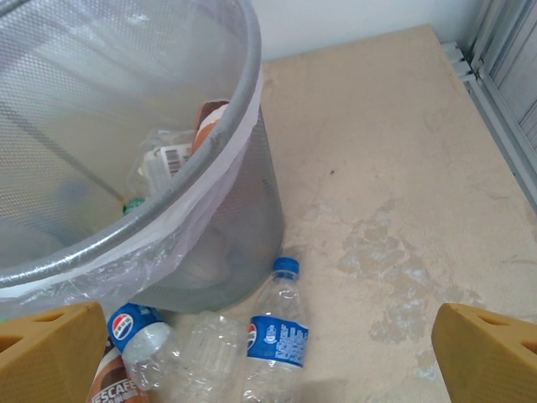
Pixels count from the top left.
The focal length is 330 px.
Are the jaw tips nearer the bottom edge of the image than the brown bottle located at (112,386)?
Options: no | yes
no
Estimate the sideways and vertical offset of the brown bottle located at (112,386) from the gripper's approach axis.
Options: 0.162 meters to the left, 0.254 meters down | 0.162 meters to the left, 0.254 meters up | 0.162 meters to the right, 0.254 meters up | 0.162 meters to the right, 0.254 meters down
0.162 meters to the left, 0.254 meters down
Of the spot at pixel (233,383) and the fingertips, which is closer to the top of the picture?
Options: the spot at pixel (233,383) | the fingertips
the fingertips
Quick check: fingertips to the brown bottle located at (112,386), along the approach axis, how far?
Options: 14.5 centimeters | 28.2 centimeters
14.5 centimeters
